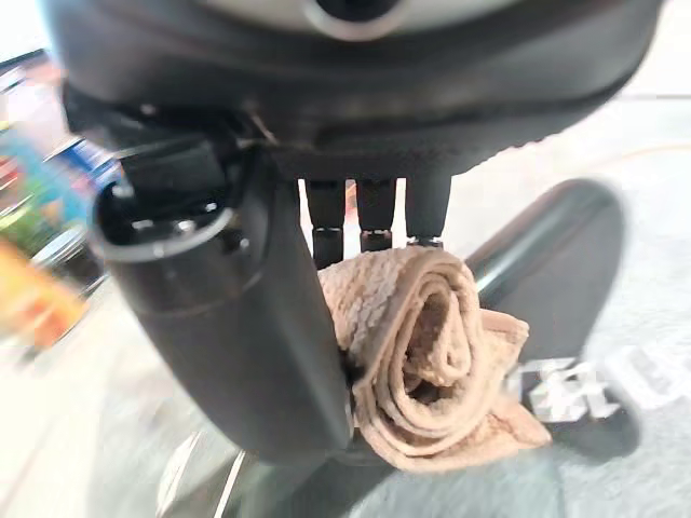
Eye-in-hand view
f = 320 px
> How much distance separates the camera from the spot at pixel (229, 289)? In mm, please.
61 mm
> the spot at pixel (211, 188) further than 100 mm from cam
no
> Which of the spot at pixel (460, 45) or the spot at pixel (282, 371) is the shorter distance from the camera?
the spot at pixel (460, 45)
